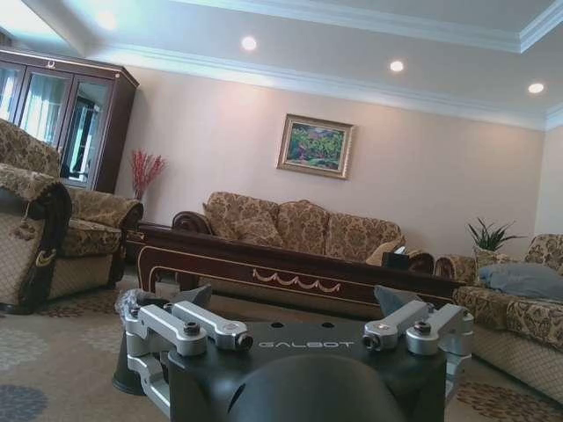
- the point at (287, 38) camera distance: 339.6 centimeters
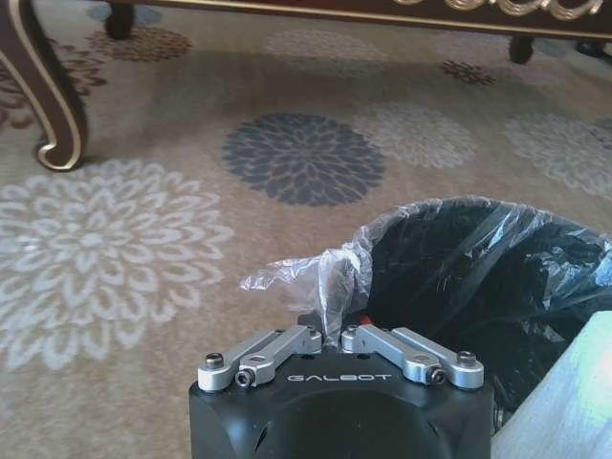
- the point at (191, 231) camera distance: 66.3 centimeters
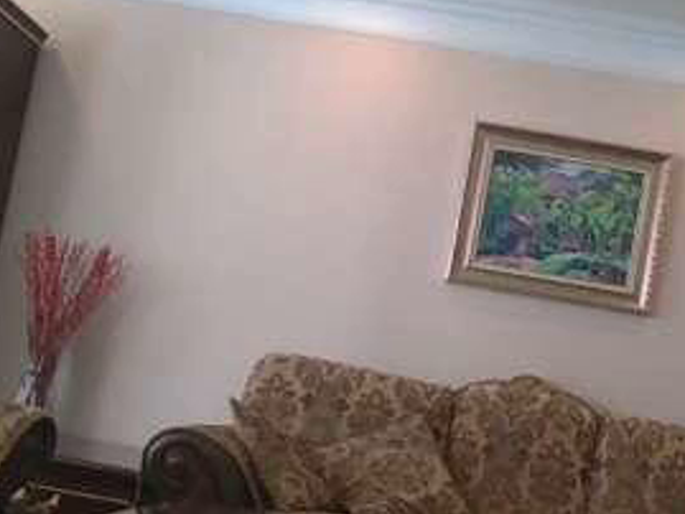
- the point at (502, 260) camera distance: 390.5 centimeters
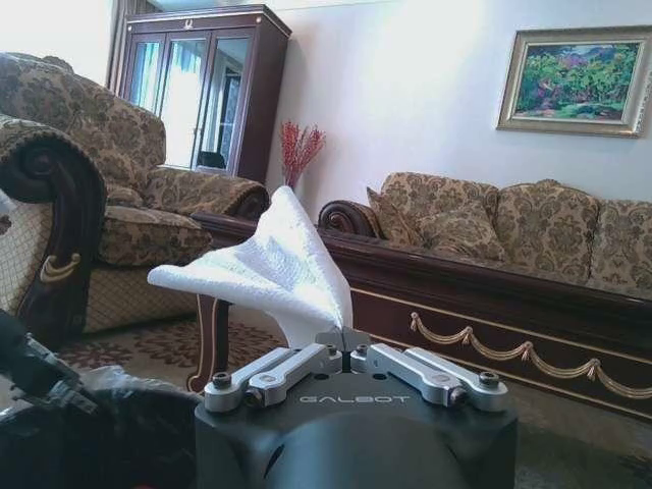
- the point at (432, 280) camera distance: 82.4 centimeters
